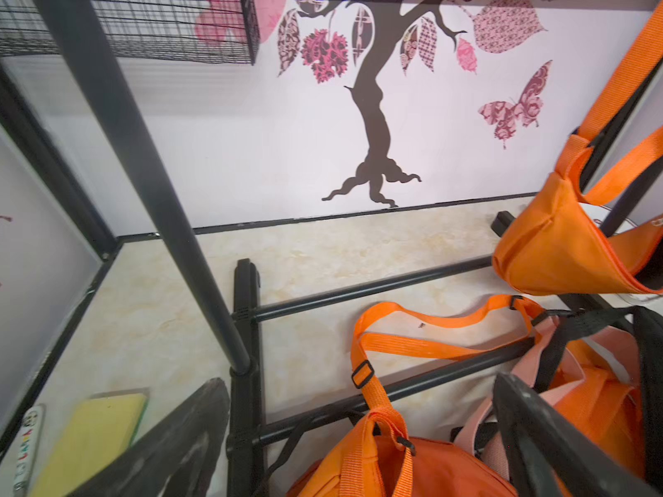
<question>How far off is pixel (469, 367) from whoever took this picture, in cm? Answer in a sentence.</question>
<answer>The distance from the camera to pixel (469, 367) is 37.7 centimeters.</answer>
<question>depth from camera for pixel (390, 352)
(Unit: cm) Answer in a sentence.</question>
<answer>Measured from the camera, pixel (390, 352) is 41.0 centimeters away.</answer>
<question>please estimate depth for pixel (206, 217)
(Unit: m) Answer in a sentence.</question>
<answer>The estimated depth of pixel (206, 217) from the camera is 0.628 meters.</answer>
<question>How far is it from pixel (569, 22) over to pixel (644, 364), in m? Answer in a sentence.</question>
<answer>The actual distance between pixel (569, 22) and pixel (644, 364) is close to 0.616 meters.</answer>
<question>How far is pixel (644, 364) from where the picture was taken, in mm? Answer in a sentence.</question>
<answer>The z-distance from the camera to pixel (644, 364) is 305 millimeters.</answer>
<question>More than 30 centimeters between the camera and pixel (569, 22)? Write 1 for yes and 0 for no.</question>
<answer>1</answer>
